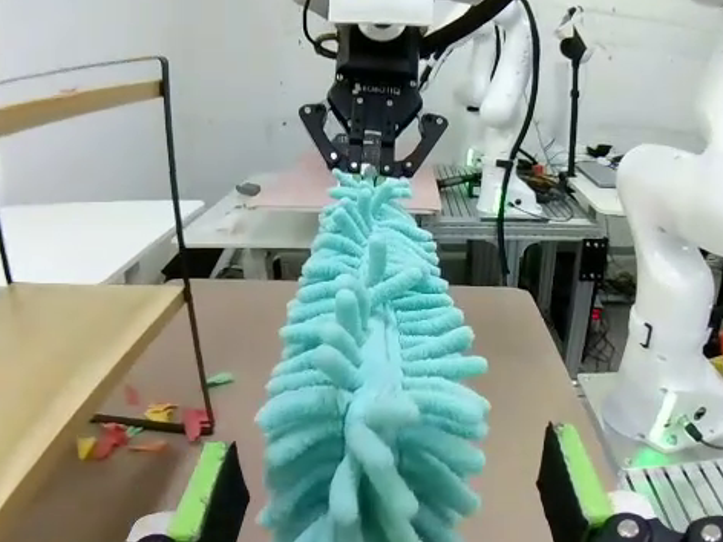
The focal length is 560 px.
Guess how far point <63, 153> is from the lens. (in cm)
About 190.4 cm from the camera.
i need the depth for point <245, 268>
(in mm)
Looks like 2202 mm.
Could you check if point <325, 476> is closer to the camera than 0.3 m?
Yes
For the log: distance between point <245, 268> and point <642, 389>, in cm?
Roughly 174.8 cm.
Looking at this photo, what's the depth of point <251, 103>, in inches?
127.2 in.
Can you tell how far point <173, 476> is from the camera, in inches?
That's 18.5 in.
